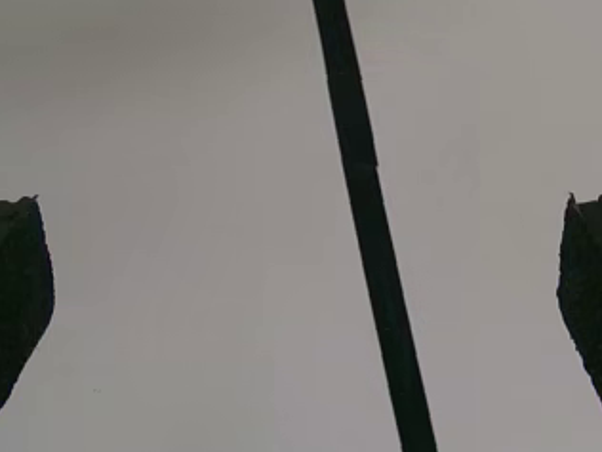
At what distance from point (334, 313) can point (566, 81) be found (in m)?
0.188

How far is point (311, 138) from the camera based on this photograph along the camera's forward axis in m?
0.418

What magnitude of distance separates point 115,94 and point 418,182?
17.7cm

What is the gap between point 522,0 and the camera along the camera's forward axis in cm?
42.6

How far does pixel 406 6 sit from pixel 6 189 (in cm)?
24.7

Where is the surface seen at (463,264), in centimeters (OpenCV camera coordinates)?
(8.8, 2.0, 40.3)

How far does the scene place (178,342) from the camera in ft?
1.321

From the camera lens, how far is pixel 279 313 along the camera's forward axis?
0.403 m

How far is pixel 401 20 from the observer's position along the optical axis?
1.402ft

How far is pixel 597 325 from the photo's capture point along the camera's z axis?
0.099 metres

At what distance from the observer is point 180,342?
40.3 cm

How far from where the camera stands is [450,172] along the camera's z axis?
411mm

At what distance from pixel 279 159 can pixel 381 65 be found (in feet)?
0.263

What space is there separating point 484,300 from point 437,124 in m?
0.101

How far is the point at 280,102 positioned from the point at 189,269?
105 millimetres

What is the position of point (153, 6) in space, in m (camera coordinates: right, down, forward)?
(-0.085, -0.128, 0.435)

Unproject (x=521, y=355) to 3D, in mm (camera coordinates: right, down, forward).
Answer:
(117, 68, 394)

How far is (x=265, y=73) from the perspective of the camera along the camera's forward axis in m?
0.425
